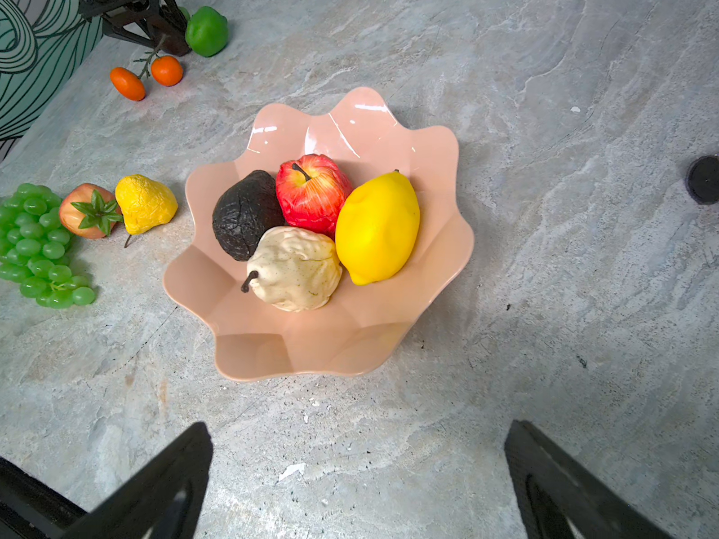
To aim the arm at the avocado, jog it 3.4 in left and 0.5 in up.
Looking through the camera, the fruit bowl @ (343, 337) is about 9.0 in away.
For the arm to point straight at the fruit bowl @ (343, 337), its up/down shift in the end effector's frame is 2.4 in down.
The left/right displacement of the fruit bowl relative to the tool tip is 0.3 in left.
